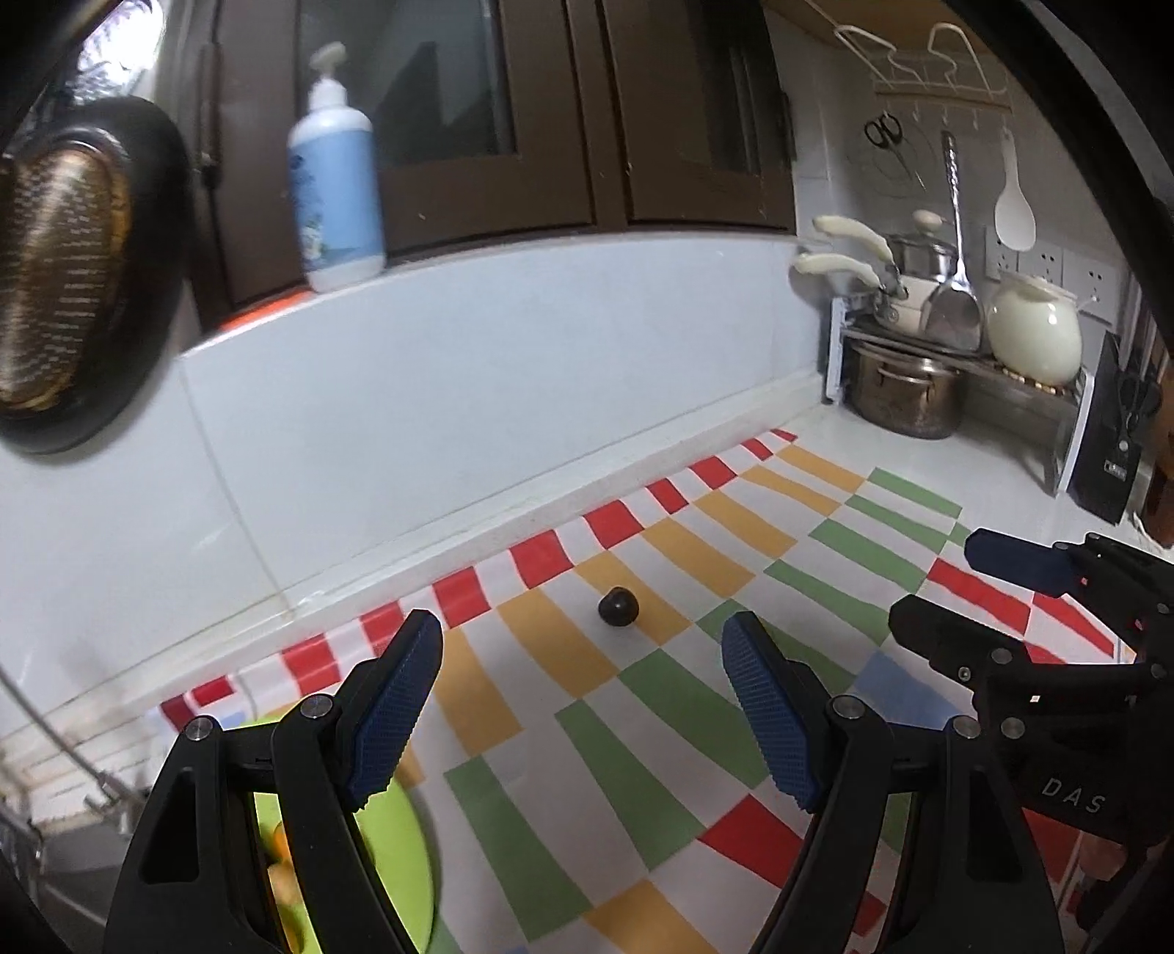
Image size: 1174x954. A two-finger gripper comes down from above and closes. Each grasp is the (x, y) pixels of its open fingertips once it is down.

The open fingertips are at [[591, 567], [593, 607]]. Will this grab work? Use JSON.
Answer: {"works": false, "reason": "misses"}

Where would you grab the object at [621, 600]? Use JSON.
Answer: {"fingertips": [[576, 615], [663, 608]]}

